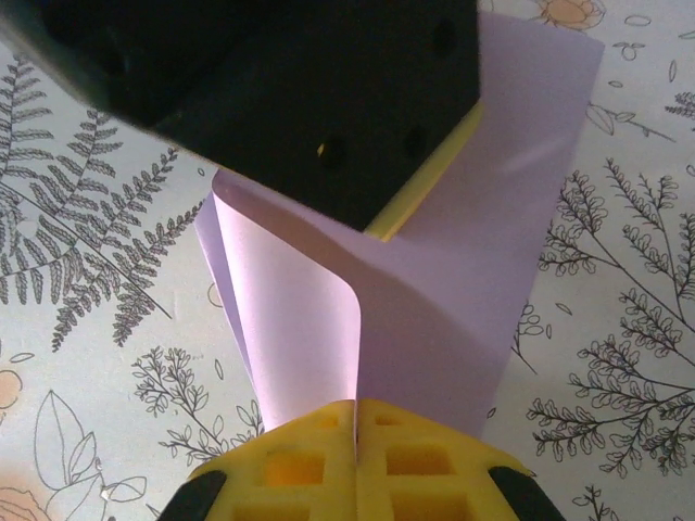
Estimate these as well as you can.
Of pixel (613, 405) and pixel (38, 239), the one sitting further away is pixel (38, 239).
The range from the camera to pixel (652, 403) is 111 mm.
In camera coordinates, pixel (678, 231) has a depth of 123 mm.
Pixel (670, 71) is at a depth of 137 mm.
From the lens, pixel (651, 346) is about 115 mm away.
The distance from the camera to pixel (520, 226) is 125 mm.
